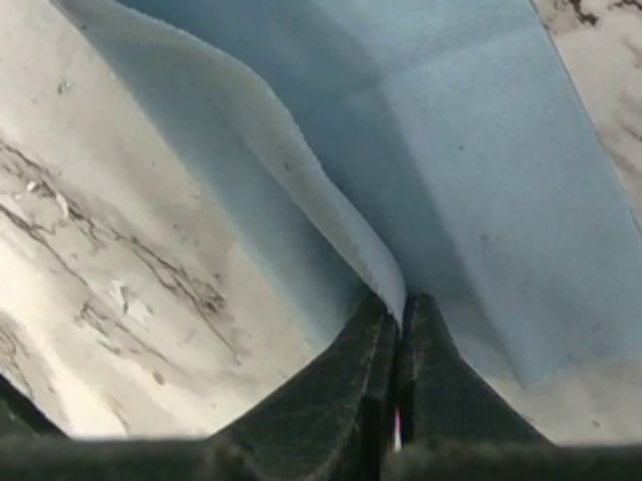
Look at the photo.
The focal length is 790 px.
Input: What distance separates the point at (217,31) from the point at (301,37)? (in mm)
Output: The vector from the point at (217,31) to the point at (301,37) has a length of 17 mm.
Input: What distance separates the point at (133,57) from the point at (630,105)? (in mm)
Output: The vector from the point at (133,57) to the point at (630,105) has a length of 93 mm.
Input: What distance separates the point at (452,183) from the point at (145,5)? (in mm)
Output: The vector from the point at (452,183) to the point at (145,5) has a length of 64 mm.
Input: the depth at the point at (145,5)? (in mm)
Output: From the lens, the point at (145,5) is about 144 mm away.
